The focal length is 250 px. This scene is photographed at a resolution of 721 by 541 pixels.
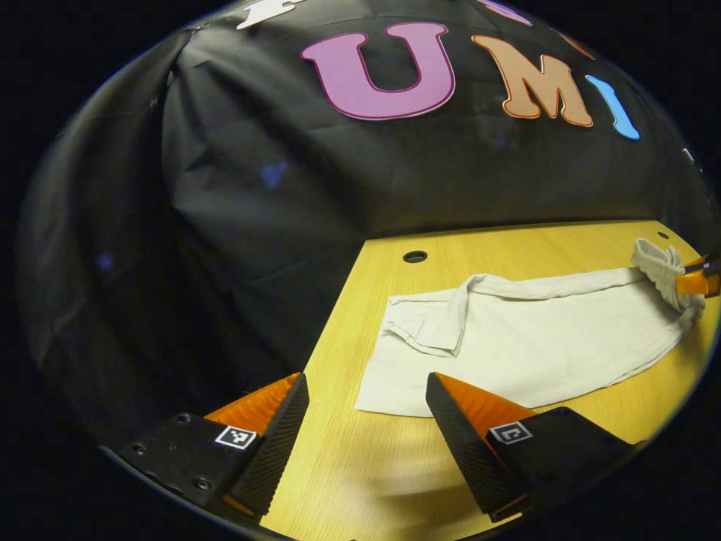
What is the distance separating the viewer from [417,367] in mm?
259

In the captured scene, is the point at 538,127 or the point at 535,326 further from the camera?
the point at 538,127

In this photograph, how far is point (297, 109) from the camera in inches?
15.25

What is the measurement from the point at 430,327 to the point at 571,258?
36.3 centimetres

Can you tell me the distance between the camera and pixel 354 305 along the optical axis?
1.343 feet

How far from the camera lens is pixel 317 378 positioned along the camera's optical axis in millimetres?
285

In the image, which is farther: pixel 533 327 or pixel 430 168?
pixel 430 168

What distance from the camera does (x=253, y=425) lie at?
0.076 m

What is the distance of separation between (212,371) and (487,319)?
25.90 inches

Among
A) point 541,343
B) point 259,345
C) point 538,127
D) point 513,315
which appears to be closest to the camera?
point 541,343

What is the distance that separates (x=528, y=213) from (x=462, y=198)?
19.2 centimetres

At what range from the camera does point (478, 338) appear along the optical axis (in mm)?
264

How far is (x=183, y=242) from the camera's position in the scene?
517 millimetres

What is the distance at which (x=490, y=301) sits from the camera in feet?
0.998

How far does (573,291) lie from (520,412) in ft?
1.018

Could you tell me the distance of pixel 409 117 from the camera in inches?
15.56

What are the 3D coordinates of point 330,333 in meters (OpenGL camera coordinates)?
(-0.047, -0.110, -0.360)

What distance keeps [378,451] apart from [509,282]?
30.2 cm

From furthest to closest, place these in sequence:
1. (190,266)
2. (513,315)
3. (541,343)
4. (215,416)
(190,266) → (513,315) → (541,343) → (215,416)

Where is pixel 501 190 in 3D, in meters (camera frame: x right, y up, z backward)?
(0.332, 0.219, -0.472)

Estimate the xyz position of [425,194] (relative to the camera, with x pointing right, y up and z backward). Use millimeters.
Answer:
(148, 199, -515)

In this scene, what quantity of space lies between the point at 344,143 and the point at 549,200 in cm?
52.9

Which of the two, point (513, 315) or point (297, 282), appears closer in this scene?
point (513, 315)
